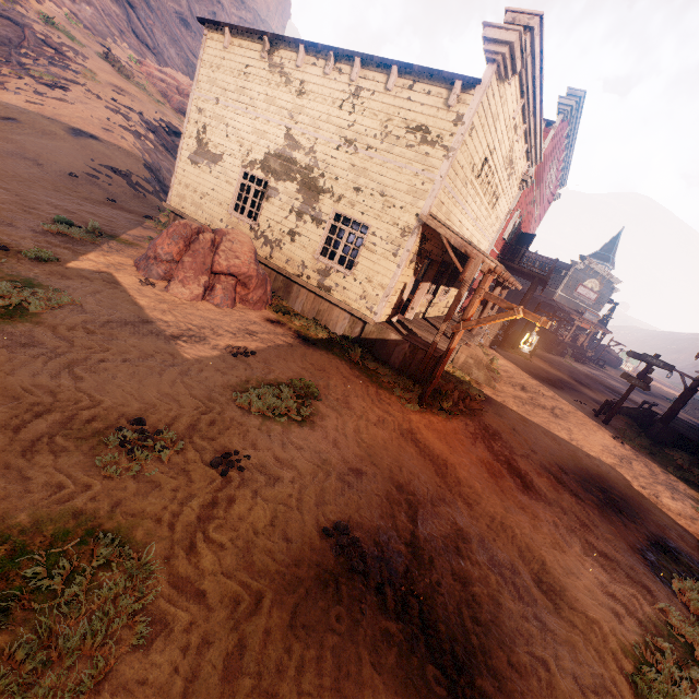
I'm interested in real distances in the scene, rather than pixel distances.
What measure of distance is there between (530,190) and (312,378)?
18991mm

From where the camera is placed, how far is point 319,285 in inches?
427

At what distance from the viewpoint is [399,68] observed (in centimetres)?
890

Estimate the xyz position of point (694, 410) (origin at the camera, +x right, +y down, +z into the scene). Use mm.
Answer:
(29963, 5271, 30391)

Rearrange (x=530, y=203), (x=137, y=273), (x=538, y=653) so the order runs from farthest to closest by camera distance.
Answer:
(x=530, y=203) → (x=137, y=273) → (x=538, y=653)

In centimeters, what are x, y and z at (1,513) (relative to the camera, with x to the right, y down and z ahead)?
(-291, 138, 293)

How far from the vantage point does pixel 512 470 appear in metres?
7.45

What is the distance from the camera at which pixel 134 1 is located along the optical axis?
36844 mm

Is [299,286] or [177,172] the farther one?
[177,172]

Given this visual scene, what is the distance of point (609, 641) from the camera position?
4289 mm

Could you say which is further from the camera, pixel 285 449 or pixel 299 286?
pixel 299 286

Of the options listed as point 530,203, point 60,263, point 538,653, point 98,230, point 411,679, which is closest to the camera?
point 411,679

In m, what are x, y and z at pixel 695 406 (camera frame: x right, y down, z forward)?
(30.38, 5.04, 30.72)

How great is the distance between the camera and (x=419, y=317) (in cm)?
1368

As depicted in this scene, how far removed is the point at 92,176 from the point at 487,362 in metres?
18.8

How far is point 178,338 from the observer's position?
6797 millimetres

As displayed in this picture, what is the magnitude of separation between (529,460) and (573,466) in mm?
1783

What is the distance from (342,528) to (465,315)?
5.25 m

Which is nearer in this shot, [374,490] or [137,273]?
[374,490]

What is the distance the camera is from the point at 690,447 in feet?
45.6

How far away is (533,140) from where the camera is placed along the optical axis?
1341 centimetres

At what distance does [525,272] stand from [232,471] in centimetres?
2201

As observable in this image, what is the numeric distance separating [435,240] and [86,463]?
993 cm
